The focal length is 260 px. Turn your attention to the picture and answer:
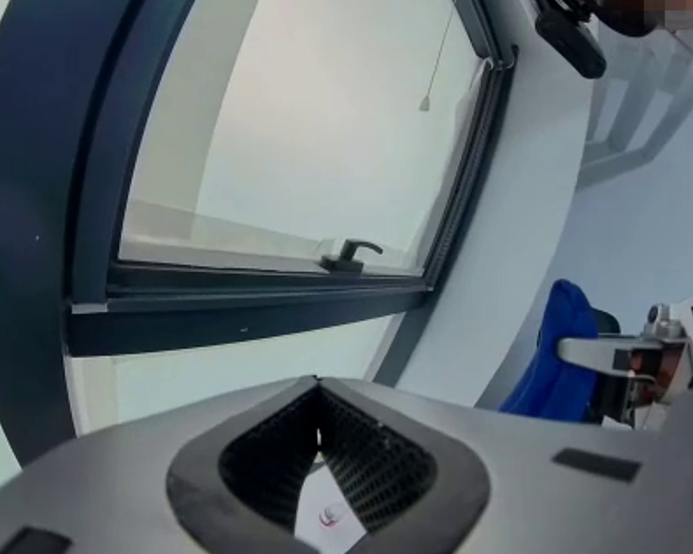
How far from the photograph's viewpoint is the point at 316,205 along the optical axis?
43.6 centimetres

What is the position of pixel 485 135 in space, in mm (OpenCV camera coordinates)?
(425, -409, 687)

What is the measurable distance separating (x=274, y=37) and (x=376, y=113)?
23.7cm

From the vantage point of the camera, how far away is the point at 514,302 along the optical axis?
2.302 ft

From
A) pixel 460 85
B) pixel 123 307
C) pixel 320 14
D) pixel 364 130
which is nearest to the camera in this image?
pixel 123 307

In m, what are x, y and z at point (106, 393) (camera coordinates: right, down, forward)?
(-0.339, 0.183, 0.283)

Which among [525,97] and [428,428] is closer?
[428,428]

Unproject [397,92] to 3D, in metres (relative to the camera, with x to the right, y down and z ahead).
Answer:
(0.109, -0.362, 0.448)

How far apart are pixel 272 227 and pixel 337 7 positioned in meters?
0.359

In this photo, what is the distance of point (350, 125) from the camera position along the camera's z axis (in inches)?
15.90

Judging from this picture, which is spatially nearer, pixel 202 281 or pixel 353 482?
pixel 353 482

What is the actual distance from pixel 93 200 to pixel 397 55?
539 mm

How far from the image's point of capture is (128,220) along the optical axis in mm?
230

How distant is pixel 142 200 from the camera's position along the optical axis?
9.19 inches

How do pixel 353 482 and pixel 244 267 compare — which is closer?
pixel 353 482

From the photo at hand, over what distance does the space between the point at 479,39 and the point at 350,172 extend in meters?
0.609

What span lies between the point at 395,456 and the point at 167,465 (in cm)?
6.2

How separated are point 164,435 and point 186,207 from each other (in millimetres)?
288

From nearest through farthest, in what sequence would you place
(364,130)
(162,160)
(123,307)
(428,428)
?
1. (428,428)
2. (123,307)
3. (162,160)
4. (364,130)

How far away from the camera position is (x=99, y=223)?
15.2cm

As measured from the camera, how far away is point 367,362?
2.932ft

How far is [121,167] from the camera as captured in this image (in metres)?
0.148

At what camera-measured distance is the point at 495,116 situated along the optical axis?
688 millimetres
